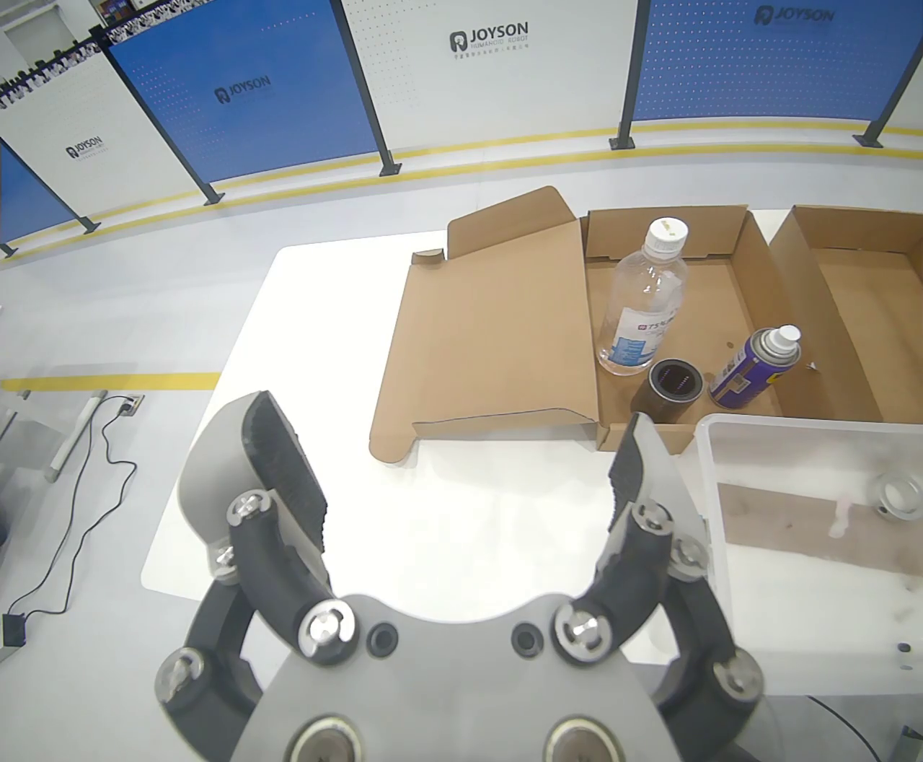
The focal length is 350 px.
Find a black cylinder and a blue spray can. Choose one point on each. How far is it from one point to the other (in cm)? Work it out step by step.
Black cylinder: pixel (674, 386), depth ≈ 34.3 cm
Blue spray can: pixel (753, 368), depth ≈ 31.4 cm
Difference in the image plane ≈ 6.3 cm
Depth difference = 34.3 − 31.4 = 2.9 cm
Total distance = √(difference in the image plane² + depth difference²) = √(6.3² + 2.9²) = 6.9 cm
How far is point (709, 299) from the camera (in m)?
0.447
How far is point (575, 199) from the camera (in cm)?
181.5
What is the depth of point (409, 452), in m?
0.421
